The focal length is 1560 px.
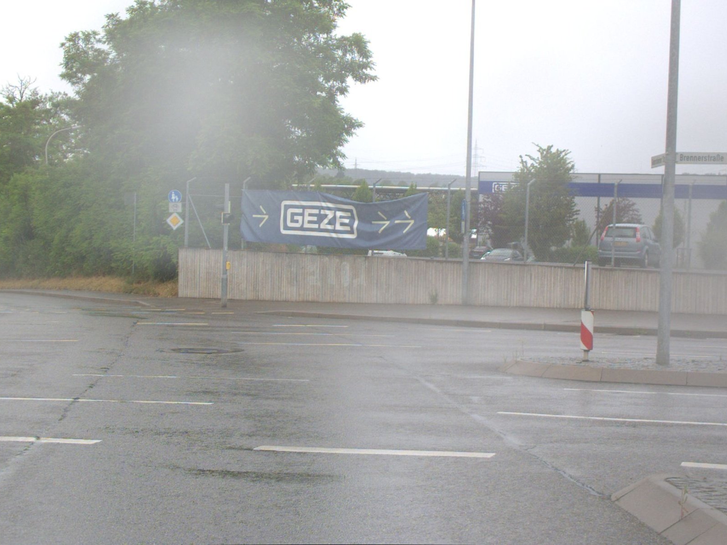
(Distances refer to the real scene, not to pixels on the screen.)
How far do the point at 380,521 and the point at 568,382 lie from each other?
11.6 meters

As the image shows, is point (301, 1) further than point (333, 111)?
No

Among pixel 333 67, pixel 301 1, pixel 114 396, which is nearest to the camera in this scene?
pixel 114 396

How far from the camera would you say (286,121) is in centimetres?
4995

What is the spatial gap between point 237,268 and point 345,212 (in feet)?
11.9

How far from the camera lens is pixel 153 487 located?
32.5 feet

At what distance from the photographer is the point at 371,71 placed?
165ft

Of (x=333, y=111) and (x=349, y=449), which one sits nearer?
(x=349, y=449)

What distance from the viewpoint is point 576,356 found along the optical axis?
2094 cm

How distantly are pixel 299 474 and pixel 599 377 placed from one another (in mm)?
9672

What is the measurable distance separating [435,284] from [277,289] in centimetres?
583

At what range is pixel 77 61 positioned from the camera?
58077 mm

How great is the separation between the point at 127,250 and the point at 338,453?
168 feet

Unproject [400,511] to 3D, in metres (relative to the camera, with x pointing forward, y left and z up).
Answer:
(9.14, -0.22, -1.39)

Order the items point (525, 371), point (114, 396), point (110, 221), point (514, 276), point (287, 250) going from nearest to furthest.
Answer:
point (114, 396), point (525, 371), point (514, 276), point (287, 250), point (110, 221)

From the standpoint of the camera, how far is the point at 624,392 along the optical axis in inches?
689

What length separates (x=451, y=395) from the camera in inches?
652

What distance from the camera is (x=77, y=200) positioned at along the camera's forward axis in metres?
71.9

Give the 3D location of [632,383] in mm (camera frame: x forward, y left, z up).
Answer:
(18676, -3212, -1313)

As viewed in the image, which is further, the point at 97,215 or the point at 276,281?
the point at 97,215

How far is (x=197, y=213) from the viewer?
47.4 metres

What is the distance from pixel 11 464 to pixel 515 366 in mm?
10427

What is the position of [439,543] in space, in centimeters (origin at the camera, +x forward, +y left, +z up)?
(798, -39, -138)
